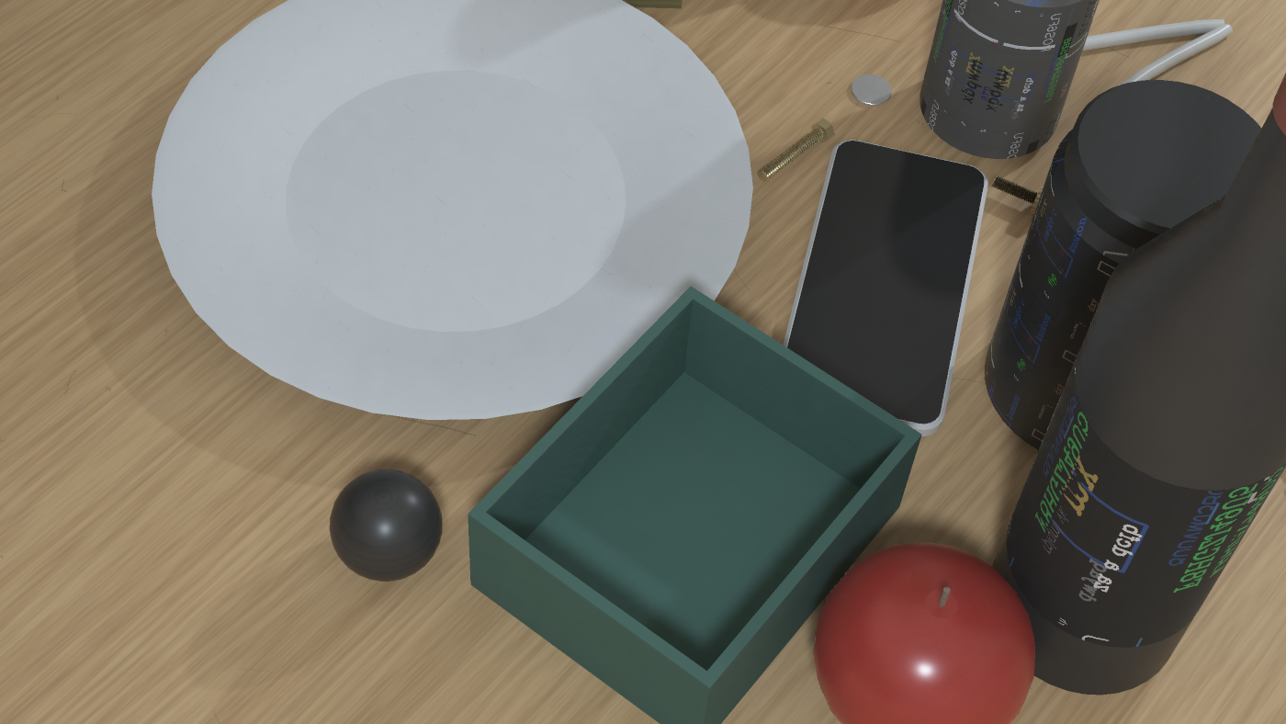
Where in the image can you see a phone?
(889, 277)

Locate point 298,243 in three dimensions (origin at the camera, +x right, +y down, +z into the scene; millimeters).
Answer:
(-149, -51, 845)

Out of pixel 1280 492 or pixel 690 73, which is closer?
pixel 1280 492

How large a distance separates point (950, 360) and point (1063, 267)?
109mm

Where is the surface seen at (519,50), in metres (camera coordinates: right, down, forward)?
(-0.057, -0.145, 0.912)

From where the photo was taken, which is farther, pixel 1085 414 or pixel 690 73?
pixel 690 73

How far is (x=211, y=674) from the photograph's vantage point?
0.73 meters

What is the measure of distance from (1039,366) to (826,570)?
119 mm

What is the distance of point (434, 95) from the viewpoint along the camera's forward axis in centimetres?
89.9

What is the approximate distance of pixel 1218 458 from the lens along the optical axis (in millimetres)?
609

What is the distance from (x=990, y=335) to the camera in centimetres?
84.2

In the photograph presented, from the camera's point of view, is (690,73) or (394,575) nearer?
(394,575)

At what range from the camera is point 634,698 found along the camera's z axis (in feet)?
2.40

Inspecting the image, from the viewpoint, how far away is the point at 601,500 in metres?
0.78

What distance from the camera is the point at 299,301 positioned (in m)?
0.82

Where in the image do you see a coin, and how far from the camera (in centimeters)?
(871, 90), 91.7 centimeters

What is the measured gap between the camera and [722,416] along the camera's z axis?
2.647ft

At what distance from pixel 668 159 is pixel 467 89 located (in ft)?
0.33

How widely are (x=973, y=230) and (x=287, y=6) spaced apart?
32.9 cm
